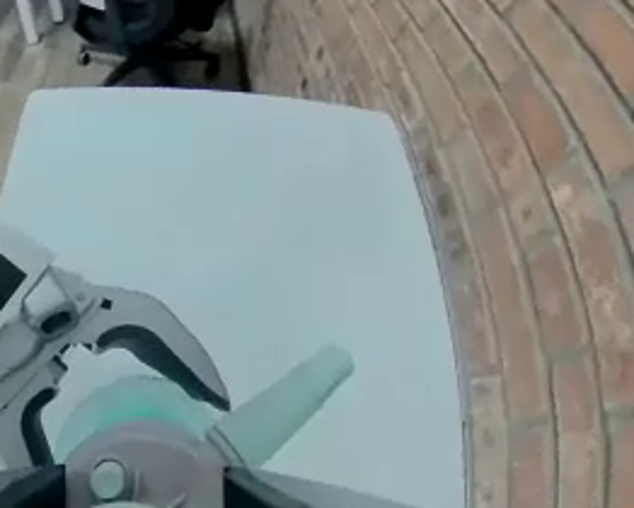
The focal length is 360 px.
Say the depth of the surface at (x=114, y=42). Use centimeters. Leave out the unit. 103
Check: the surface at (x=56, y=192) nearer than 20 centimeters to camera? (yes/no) No.
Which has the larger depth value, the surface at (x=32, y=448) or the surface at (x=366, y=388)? surface at (x=366, y=388)
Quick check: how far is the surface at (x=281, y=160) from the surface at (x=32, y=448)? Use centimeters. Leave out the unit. 47
